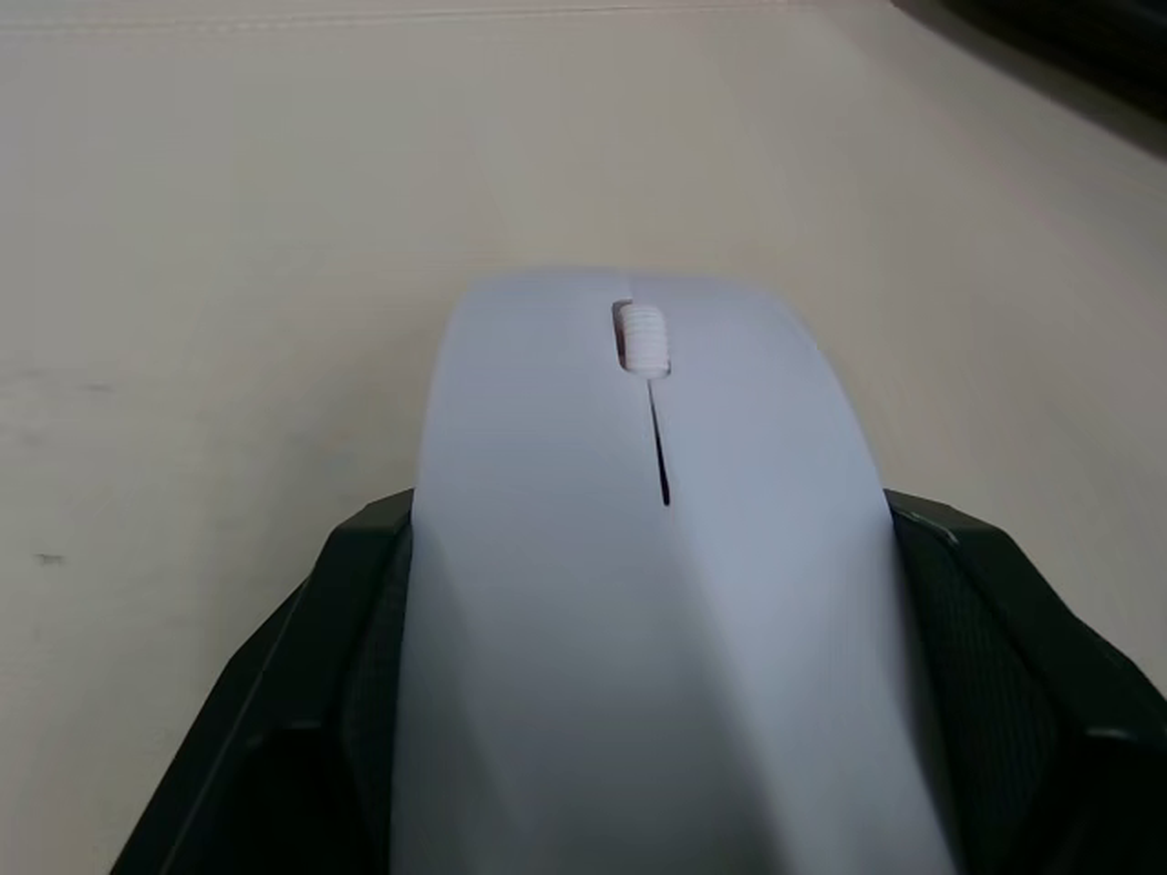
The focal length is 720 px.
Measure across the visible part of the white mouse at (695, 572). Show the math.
Physical span ≈ 5.5 cm
Endpoints: (411, 572), (898, 572)
Apparent span = 898 − 411 = 487 px
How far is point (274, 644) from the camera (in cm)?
6.7
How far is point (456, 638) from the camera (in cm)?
7.5
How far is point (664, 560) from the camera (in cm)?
7.8
